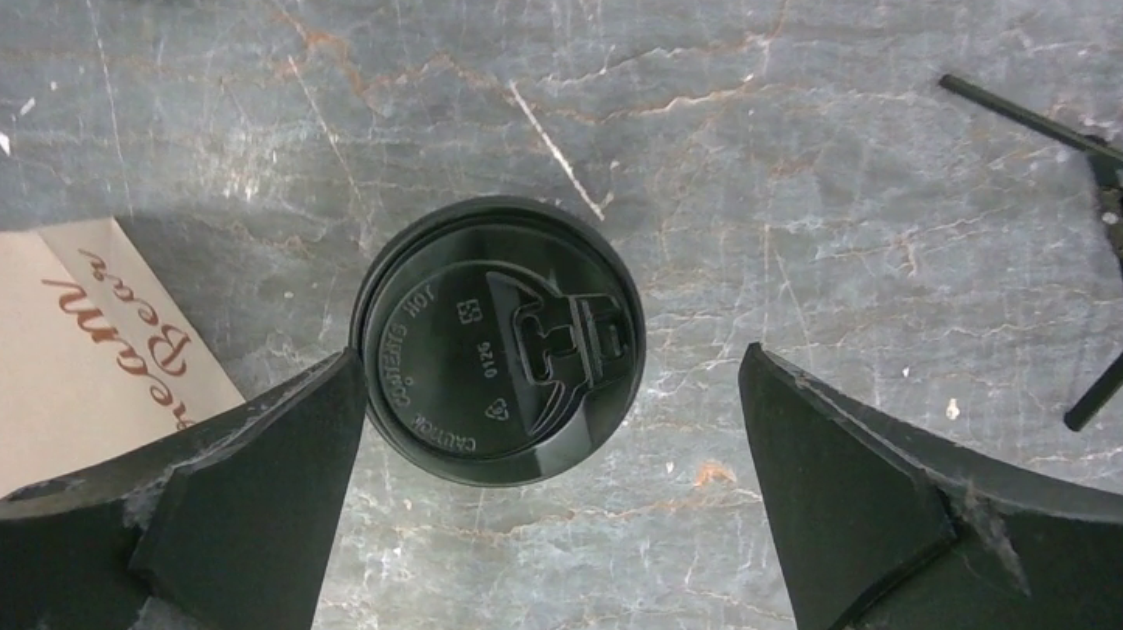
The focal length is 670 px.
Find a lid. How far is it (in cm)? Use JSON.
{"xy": [496, 317], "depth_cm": 19.1}
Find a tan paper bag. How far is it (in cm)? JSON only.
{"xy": [61, 368], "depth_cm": 20.3}
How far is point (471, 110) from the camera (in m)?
0.28
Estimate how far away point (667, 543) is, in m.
0.33
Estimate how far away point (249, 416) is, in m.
0.10
